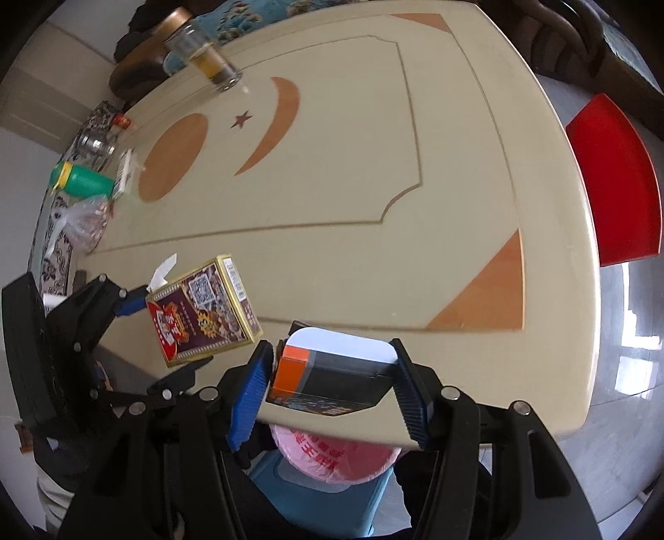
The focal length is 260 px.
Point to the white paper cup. not in view
In three-dimensional space, how far apart are the point at (111, 293) and the purple-and-red card box at pixel (203, 307)? 4.0 inches
Find the black-and-orange carton. Give the pixel, then the depth in inches. (332, 374), 3.7 inches
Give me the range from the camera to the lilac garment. no lilac garment visible
How far does the camera sit from the pink-lined bin? 19.1 inches
Estimate, in the real 3D scene, the distance from the point at (123, 226) to the point at (222, 282). 17.8 inches
The cream table at pixel (373, 174) — depth? 9.5 inches
